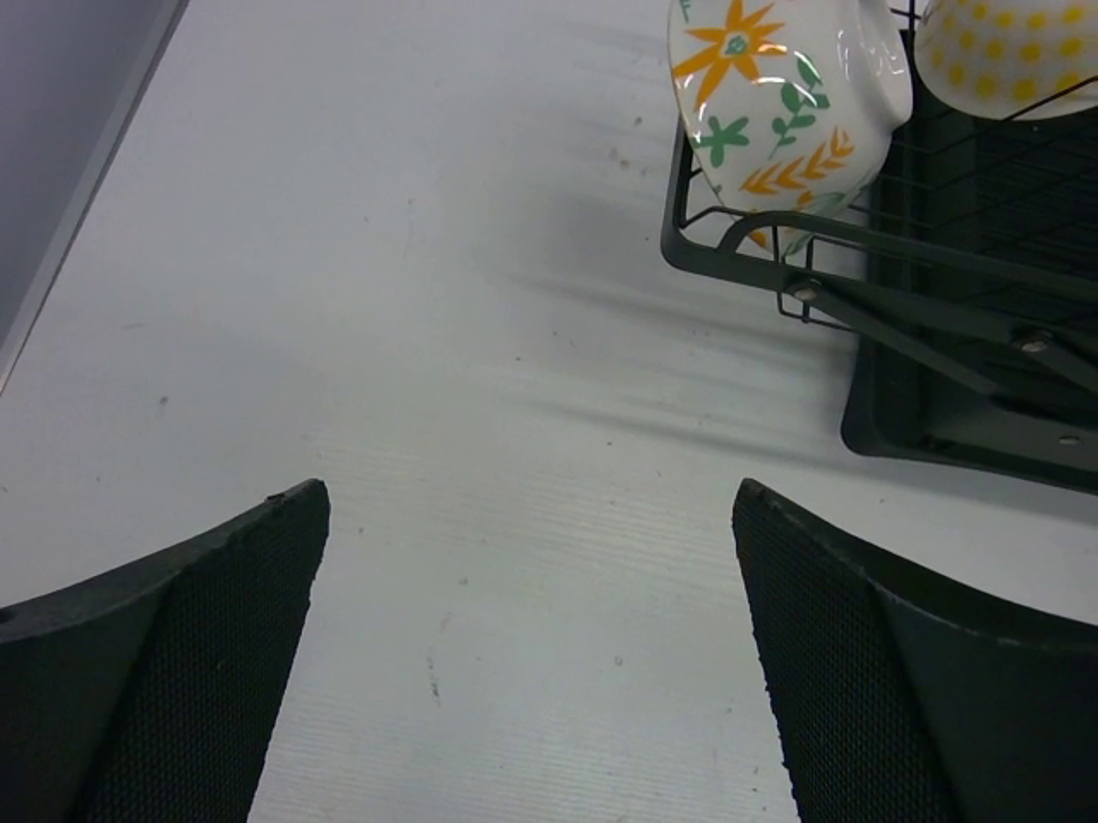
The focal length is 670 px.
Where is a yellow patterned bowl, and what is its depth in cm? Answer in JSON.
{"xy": [791, 90], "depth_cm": 22.7}
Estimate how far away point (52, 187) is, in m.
0.40
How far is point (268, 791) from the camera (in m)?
0.32
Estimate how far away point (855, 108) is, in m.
0.23
